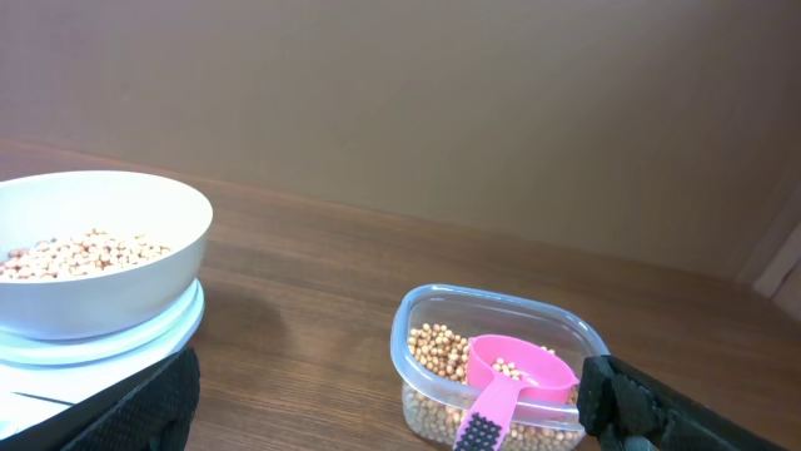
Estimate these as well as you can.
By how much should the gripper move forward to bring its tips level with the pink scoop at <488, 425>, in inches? 3.0 in
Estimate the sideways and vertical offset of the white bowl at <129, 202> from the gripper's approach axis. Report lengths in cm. left by 24.2 cm and down by 6.1 cm
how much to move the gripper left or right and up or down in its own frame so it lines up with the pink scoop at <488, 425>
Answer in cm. right by 4.7 cm and down by 10.9 cm
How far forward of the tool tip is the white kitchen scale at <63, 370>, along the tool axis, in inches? 5.0 in
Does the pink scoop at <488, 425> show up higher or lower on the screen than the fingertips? lower
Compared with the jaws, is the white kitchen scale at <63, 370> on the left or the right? left
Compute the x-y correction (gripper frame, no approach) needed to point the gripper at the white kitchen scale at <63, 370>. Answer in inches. left by 8.6 in and down by 4.9 in
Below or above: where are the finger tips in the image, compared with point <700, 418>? above
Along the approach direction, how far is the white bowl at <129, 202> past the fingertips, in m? 0.265 m
